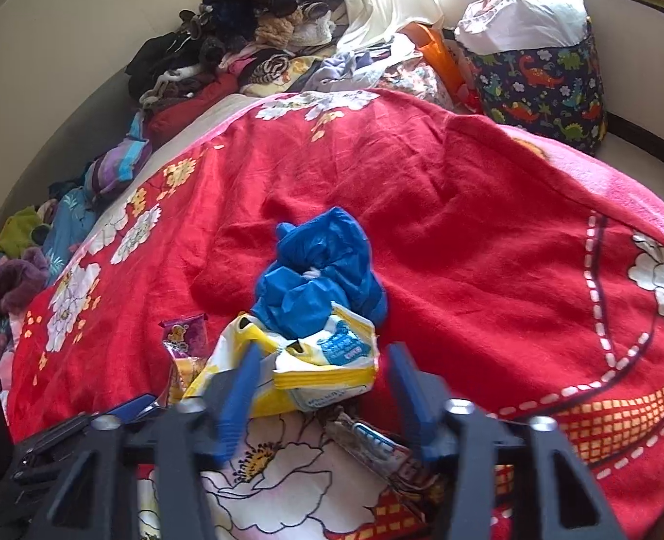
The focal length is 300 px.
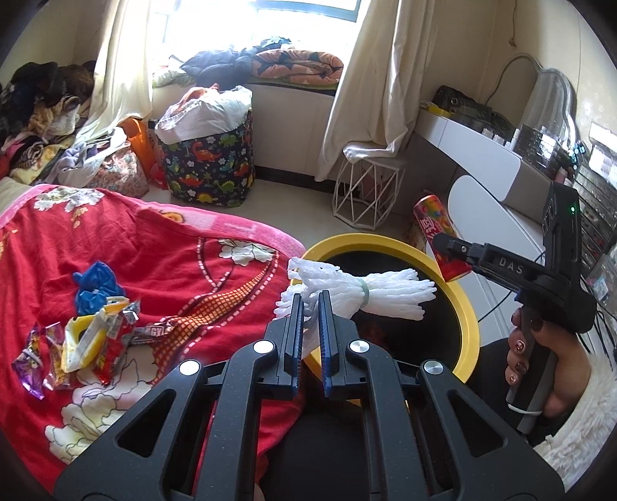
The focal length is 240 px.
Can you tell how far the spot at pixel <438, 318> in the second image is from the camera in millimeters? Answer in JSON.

{"value_mm": 326}

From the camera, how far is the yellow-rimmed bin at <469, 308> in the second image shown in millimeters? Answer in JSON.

{"value_mm": 282}

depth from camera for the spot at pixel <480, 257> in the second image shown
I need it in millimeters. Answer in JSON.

{"value_mm": 148}

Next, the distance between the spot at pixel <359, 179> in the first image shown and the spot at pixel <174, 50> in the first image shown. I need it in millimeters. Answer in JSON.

{"value_mm": 1681}

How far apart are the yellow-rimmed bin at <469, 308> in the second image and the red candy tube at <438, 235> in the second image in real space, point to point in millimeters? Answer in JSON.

{"value_mm": 166}

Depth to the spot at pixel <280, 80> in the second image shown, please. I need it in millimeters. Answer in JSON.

{"value_mm": 1119}

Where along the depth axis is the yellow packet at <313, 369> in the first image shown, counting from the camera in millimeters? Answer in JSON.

{"value_mm": 106}

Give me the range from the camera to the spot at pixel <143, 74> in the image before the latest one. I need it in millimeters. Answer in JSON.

{"value_mm": 1119}

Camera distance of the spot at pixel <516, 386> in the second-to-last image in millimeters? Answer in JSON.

{"value_mm": 94}

